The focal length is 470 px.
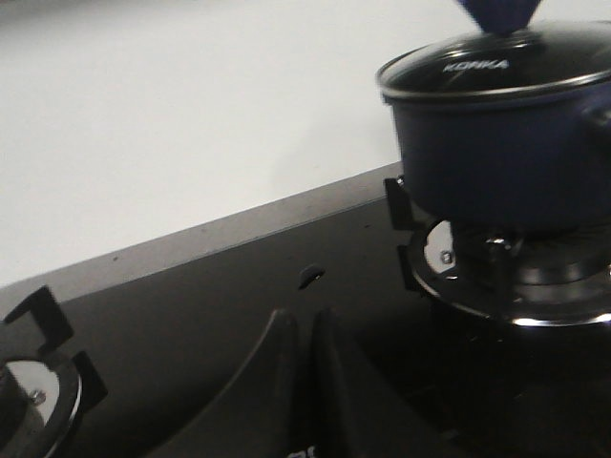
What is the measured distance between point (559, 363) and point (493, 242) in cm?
7.4

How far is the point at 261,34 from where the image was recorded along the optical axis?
20.18 inches

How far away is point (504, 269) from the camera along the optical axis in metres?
0.28

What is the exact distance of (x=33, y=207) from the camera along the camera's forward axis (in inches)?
20.49

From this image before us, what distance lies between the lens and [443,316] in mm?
319

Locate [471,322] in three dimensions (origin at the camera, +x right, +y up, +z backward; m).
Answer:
(0.107, -0.073, -0.307)

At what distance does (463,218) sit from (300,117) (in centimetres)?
31.0

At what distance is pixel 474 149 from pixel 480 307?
11.4cm

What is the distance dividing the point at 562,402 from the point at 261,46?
0.43 metres

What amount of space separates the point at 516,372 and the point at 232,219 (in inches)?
14.19

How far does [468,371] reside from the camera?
27.4 centimetres

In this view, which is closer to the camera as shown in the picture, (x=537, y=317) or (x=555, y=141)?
(x=555, y=141)

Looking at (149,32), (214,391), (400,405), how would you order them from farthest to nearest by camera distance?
(149,32), (214,391), (400,405)

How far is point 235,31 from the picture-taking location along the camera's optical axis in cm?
50.5

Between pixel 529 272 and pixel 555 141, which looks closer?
pixel 555 141

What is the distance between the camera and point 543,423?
0.23m

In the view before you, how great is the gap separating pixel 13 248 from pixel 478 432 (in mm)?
511

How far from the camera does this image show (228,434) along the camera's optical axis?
60 millimetres

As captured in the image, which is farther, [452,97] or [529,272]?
[529,272]

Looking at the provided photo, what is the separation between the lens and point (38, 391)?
343 millimetres

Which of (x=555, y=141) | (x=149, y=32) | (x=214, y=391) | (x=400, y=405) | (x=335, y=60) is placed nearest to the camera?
(x=400, y=405)

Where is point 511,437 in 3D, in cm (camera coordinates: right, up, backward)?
(10.1, -11.2, -23.3)

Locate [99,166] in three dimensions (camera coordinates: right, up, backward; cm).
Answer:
(-22.7, 4.8, -52.0)
